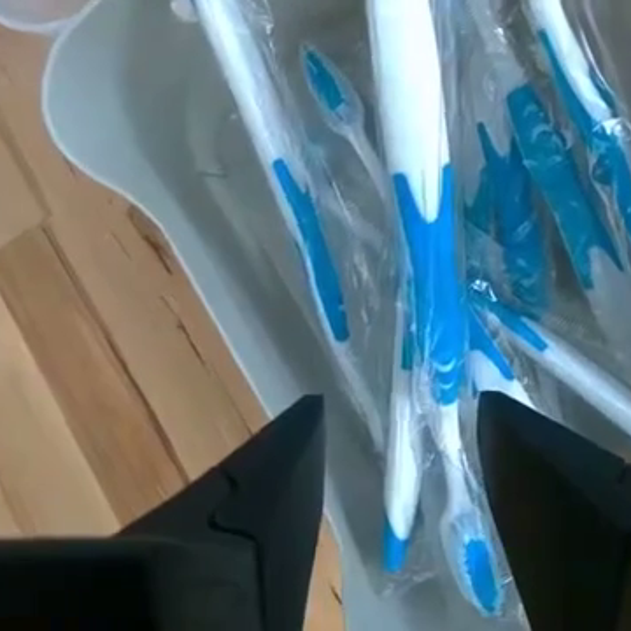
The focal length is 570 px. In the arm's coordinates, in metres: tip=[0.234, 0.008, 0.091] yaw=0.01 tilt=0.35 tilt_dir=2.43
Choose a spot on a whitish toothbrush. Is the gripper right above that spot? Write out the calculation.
Whitish toothbrush: pixel (577, 370)
Spot straight below the gripper: (436, 371)
Error right in the picture ≈ 0.035 m
Error up in the picture ≈ -0.002 m
Picture right, in the arm's axes = (cos(yaw), sin(yaw)) = (cos(0.01), sin(0.01)) = (1.000, 0.010)
Picture up, in the arm's axes = (-sin(yaw), cos(yaw)) = (-0.010, 1.000)
Move = error right × picture right + error up × picture up = 0.035 × (1.000, 0.010) + (-0.002) × (-0.010, 1.000) = (0.035, -0.002) m
Goal = tip + move = (0.234, 0.008) + (0.035, -0.002) = (0.269, 0.006) m
Length of the move = √(0.035² + (-0.002)²) = 0.035 m
Lined up (within 0.02 m)? 0.035 ≥ 0.02, so no
